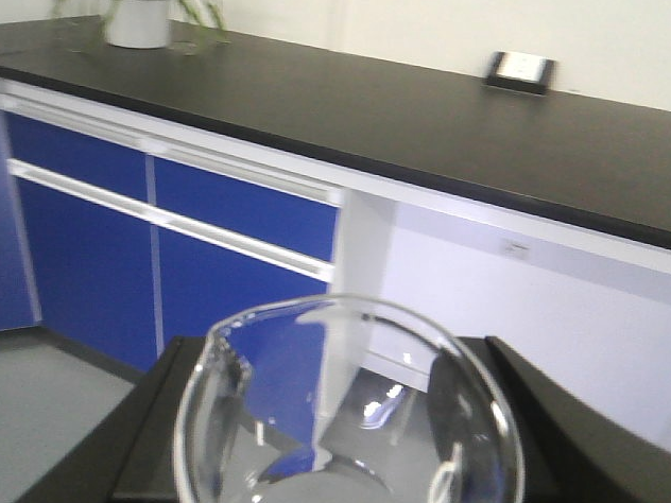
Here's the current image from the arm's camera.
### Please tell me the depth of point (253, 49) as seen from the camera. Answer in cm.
135.2 cm from the camera.

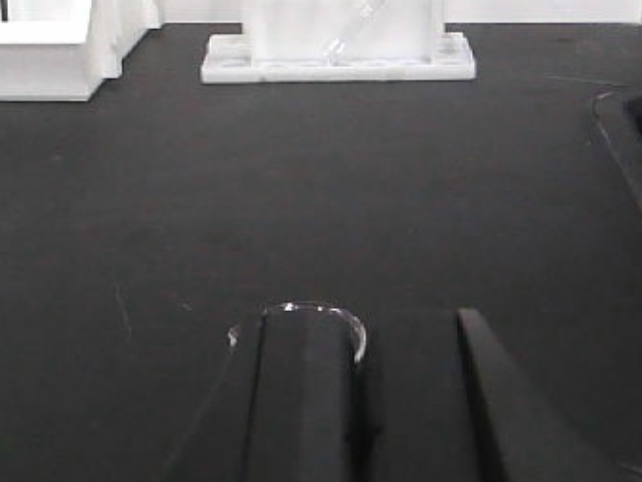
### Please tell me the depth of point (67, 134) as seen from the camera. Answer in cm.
66.0 cm from the camera.

